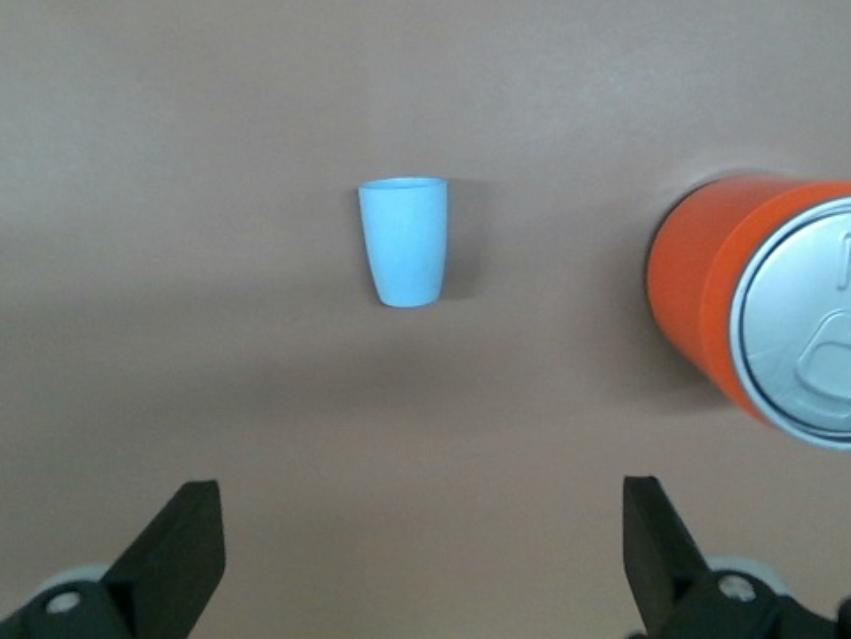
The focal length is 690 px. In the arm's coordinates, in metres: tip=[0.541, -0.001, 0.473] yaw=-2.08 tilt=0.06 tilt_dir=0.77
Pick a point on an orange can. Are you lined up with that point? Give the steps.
Orange can: at (830, 300)
Where the gripper would land: (482, 255)
Gap right in the image: about 0.224 m
Gap up in the image: about -0.007 m
Image right, in the arm's axes = (cos(yaw), sin(yaw)) = (cos(-2.08), sin(-2.08)) = (-0.487, -0.873)
Image up, in the arm's axes = (-sin(yaw), cos(yaw)) = (0.873, -0.487)
Move = gap right * image right + gap up * image up = 0.224 * (-0.487, -0.873) + (-0.007) * (0.873, -0.487) = (-0.115, -0.192) m
New position = tip + move = (0.541, -0.001) + (-0.115, -0.192) = (0.426, -0.193) m
Length of the move = sqrt((-0.115)^2 + (-0.192)^2) = 0.224 m
Lined up (within 0.02 m)? 0.224 >= 0.02, so no
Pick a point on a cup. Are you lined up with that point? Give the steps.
Cup: at (403, 207)
Where the gripper would land: (482, 255)
Gap right in the image: about -0.064 m
Gap up in the image: about 0.048 m
Image right, in the arm's axes = (cos(yaw), sin(yaw)) = (cos(-2.08), sin(-2.08)) = (-0.487, -0.873)
Image up, in the arm's axes = (-sin(yaw), cos(yaw)) = (0.873, -0.487)
Move = gap right * image right + gap up * image up = -0.064 * (-0.487, -0.873) + 0.048 * (0.873, -0.487) = (0.073, 0.032) m
New position = tip + move = (0.541, -0.001) + (0.073, 0.032) = (0.614, 0.031) m
Length of the move = sqrt(0.073^2 + 0.032^2) = 0.080 m
Lined up (within 0.02 m)? 0.080 >= 0.02, so no
